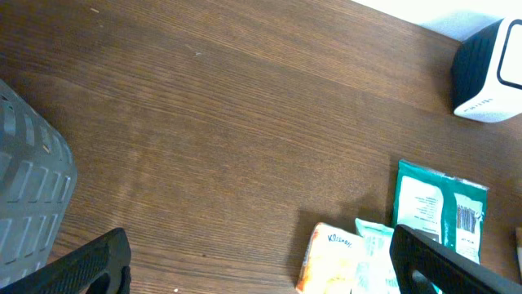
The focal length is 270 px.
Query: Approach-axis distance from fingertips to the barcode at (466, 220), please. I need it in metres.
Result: About 0.196 m, forward only.
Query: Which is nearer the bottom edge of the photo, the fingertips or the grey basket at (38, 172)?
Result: The fingertips are nearer the bottom of the photo than the grey basket at (38, 172).
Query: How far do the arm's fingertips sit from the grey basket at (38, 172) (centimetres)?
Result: Around 18.3 cm to the grey basket at (38, 172).
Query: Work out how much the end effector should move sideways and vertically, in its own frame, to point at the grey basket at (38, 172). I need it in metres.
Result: Shift 0.158 m to the left and 0.026 m down.
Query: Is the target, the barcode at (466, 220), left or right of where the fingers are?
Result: Right!
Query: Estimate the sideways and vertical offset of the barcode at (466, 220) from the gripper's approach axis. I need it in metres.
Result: The sideways and vertical offset from the gripper's axis to the barcode at (466, 220) is 0.269 m to the right and 0.163 m down.
